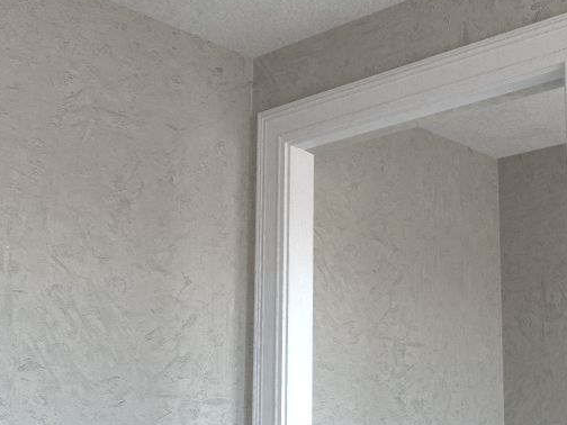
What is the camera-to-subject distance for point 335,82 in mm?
4876

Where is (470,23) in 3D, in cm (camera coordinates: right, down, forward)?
(81, -82, 435)

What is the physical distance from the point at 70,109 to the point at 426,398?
281cm

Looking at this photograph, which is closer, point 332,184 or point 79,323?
point 79,323

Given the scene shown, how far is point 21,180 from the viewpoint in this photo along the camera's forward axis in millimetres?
4233

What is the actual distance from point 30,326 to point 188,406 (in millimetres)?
895

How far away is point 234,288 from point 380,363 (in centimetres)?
119

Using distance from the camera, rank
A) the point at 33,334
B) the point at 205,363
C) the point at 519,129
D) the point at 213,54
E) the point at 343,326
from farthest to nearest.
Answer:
the point at 519,129 → the point at 343,326 → the point at 213,54 → the point at 205,363 → the point at 33,334

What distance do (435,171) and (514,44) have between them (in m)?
2.31

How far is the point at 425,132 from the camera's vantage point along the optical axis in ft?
20.9

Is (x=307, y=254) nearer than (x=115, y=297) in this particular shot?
No

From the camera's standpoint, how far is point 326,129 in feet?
15.9

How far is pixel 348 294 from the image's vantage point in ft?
18.3

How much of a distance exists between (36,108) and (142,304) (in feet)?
3.18

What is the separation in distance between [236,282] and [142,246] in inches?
23.4

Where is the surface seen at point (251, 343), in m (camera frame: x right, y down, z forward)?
(-0.16, 0.66, 4.96)

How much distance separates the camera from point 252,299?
5013 mm

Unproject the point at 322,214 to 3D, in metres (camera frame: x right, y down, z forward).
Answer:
(0.22, 0.01, 5.54)

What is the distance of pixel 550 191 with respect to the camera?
21.6 ft

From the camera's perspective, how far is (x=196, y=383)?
185 inches

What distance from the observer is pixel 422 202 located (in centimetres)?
624

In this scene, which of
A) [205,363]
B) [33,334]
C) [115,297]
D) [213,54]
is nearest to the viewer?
[33,334]

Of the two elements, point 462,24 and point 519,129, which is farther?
point 519,129
